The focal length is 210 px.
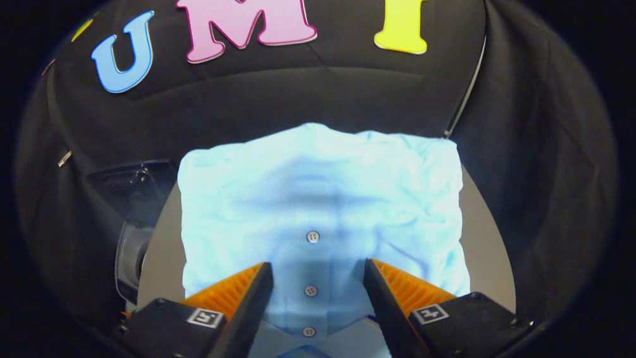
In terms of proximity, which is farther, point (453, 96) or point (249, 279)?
point (453, 96)

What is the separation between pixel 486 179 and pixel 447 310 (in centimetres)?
74.2

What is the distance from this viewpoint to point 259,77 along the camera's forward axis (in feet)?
1.583

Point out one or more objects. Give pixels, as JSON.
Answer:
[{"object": "folded shirt", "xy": [320, 199]}]

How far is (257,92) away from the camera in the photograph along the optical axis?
51.7cm

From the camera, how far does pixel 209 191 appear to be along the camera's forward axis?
0.685 ft

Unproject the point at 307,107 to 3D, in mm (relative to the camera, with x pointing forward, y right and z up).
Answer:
(574, -30, 237)

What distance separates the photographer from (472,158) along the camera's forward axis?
2.016 ft

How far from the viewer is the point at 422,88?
21.01 inches

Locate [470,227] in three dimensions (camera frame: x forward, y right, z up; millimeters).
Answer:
(156, 146, -53)

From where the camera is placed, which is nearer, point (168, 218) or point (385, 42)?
point (168, 218)

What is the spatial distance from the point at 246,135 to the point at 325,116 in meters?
0.258

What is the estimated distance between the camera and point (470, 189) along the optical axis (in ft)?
0.605

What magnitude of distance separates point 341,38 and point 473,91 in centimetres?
49.5

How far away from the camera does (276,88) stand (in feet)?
1.685

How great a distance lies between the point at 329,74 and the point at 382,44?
0.180 m

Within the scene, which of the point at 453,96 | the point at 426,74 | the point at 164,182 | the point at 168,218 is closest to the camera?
the point at 168,218

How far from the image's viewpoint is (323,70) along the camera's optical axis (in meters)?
0.487
